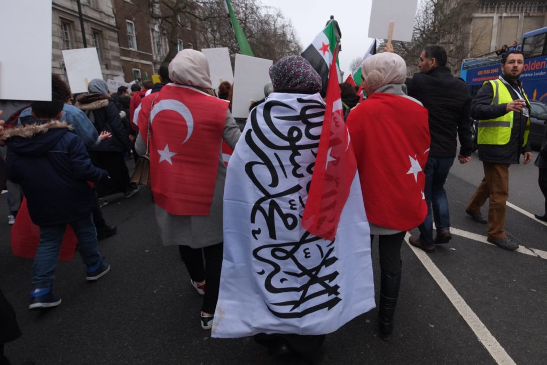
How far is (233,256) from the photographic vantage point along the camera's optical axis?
178 centimetres

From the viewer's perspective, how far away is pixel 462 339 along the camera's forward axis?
2.27 metres

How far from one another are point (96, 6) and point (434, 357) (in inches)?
1130

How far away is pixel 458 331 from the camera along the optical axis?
235 centimetres

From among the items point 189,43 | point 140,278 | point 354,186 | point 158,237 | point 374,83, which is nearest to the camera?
point 354,186

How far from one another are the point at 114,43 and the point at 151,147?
2751cm

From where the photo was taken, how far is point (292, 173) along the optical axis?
5.46ft

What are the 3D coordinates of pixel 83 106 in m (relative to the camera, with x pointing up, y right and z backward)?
(1.10, -2.73, -4.79)

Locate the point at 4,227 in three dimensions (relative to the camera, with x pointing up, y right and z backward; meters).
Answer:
(-0.63, -3.77, -4.68)

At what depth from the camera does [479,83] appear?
19.7 meters

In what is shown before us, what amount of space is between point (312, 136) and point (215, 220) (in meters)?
0.98

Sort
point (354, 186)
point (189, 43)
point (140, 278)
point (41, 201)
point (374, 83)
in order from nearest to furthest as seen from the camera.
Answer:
point (354, 186) < point (374, 83) < point (41, 201) < point (140, 278) < point (189, 43)

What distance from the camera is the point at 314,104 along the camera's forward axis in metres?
1.66

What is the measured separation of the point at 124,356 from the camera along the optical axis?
7.24 ft

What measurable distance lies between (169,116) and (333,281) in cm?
143

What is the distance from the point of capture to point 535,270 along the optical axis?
124 inches

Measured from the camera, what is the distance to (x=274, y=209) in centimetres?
167

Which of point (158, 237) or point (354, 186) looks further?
point (158, 237)

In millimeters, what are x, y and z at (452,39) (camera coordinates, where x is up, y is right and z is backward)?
(16575, 20766, -38781)

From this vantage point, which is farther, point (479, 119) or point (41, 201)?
point (479, 119)

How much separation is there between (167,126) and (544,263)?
3.73 metres

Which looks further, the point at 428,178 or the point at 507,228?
the point at 507,228

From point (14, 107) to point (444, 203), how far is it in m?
4.34
